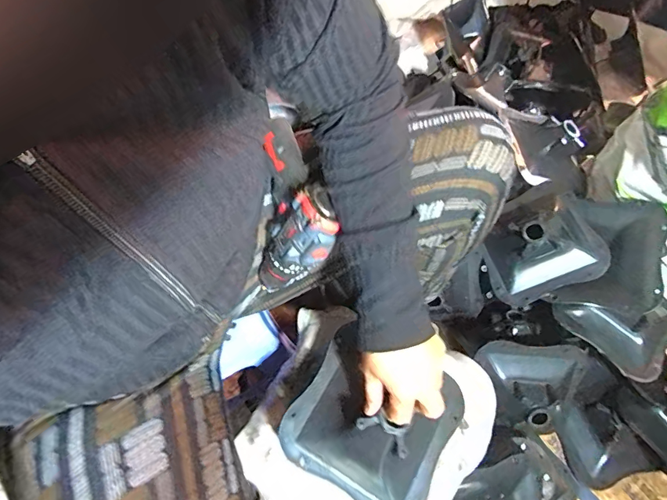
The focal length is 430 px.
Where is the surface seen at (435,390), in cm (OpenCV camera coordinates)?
(10.2, 14.0, 42.5)

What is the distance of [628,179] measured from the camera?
2.392ft

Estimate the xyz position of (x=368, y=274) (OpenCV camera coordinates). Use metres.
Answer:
(0.033, 0.023, 0.404)

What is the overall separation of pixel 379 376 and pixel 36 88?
1.149 feet

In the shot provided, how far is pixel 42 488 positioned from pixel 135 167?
322 millimetres

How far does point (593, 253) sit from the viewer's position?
28.03 inches

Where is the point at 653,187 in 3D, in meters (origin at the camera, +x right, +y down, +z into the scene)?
(0.515, -0.101, 0.687)

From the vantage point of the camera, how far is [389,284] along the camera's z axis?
404mm

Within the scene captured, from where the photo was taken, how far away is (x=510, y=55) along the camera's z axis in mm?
1116

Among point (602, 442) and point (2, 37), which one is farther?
point (602, 442)

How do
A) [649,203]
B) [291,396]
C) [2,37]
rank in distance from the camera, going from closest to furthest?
[2,37] → [291,396] → [649,203]

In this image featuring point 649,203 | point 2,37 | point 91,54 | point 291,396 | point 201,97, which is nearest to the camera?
point 2,37

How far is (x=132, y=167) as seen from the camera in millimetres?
194

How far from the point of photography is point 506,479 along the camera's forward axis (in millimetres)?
693

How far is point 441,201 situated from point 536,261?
348 mm

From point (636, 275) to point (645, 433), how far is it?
26.7cm

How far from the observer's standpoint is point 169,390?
0.43 metres

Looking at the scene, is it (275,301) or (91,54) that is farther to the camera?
(275,301)

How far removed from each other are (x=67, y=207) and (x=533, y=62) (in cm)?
114.9

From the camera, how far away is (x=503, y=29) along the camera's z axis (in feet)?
3.81

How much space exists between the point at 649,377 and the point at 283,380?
1.909ft

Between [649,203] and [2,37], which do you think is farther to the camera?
[649,203]

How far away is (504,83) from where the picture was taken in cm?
88.9
